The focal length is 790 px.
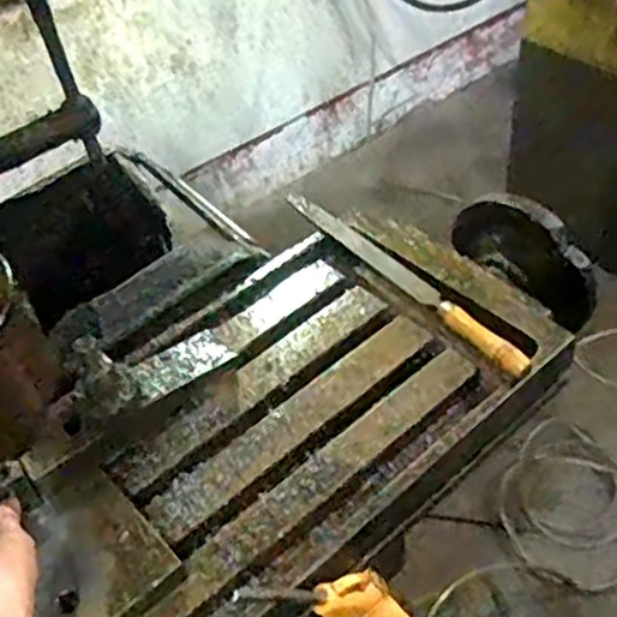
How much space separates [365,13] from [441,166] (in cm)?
56.5

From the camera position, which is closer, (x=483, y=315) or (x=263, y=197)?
(x=483, y=315)

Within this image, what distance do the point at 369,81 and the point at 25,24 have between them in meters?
0.990

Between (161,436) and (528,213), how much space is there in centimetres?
37.7

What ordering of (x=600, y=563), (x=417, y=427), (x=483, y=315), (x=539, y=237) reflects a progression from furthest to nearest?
(x=600, y=563) > (x=539, y=237) > (x=483, y=315) > (x=417, y=427)

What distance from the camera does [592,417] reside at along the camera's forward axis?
67.53 inches

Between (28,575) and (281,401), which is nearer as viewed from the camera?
(28,575)

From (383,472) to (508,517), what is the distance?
981mm

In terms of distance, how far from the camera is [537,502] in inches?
56.93

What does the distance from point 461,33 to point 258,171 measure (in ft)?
2.444

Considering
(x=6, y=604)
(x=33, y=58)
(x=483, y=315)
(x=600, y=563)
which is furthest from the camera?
(x=33, y=58)

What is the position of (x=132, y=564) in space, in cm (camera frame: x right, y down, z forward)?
(-10.8, 15.7, 48.5)

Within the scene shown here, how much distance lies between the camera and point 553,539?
56.38 inches

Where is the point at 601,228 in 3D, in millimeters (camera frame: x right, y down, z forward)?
(732, -199, 1967)

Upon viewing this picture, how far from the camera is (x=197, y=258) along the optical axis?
0.671 m

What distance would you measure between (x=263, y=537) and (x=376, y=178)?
1927 millimetres

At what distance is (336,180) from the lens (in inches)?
90.58

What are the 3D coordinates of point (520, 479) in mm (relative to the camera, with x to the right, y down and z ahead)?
(388, 313, 1453)

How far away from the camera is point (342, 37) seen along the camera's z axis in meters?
2.069

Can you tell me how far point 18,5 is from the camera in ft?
4.913

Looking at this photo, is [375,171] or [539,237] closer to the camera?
[539,237]

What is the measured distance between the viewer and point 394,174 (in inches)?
93.61

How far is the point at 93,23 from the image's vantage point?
162.1 centimetres
